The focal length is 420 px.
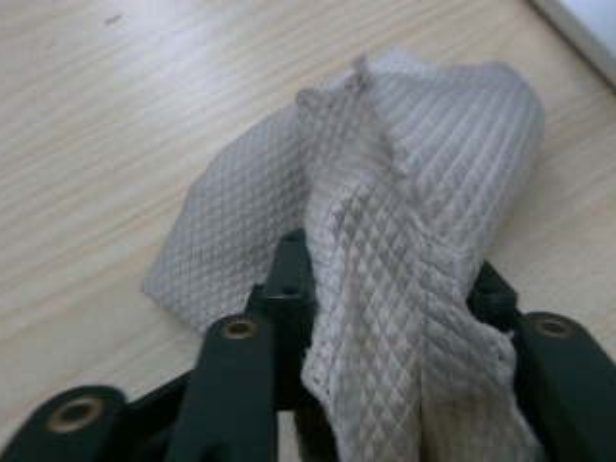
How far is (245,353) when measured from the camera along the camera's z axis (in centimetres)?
6.5

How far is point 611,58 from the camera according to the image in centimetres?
13.9

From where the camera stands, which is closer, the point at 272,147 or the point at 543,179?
the point at 272,147

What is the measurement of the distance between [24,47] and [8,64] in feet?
0.041

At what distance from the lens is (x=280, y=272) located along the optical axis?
84mm

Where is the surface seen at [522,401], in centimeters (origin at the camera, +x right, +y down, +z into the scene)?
(3.3, 2.6, 6.2)

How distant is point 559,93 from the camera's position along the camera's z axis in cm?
15.1

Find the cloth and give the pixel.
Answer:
[410, 145]

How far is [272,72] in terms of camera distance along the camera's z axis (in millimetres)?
180

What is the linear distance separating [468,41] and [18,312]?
0.198 meters

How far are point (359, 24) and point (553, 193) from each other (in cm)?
11.3

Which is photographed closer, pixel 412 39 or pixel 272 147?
pixel 272 147

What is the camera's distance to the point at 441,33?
175 millimetres

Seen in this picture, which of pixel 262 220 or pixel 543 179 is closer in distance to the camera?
pixel 262 220

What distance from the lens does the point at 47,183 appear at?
0.561ft

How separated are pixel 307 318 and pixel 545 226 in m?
0.093

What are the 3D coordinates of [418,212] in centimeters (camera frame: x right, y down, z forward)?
(2.0, -0.3, 7.5)

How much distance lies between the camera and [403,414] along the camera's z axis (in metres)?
0.067
